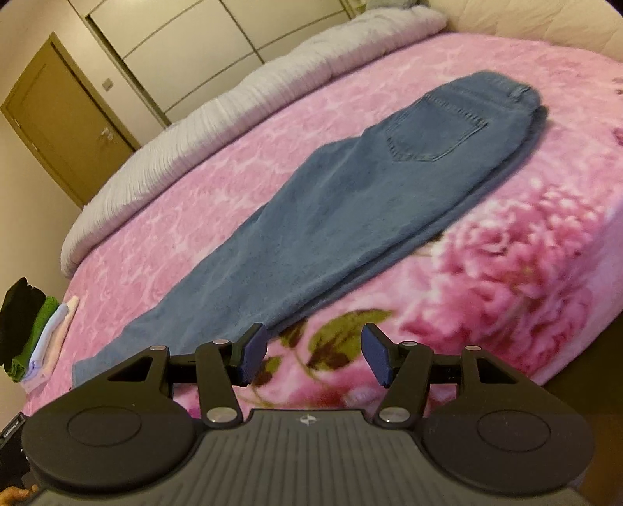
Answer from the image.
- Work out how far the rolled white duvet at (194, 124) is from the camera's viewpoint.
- 94.2 cm
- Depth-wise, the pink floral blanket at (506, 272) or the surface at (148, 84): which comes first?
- the pink floral blanket at (506, 272)
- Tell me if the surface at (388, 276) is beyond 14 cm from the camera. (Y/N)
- Y
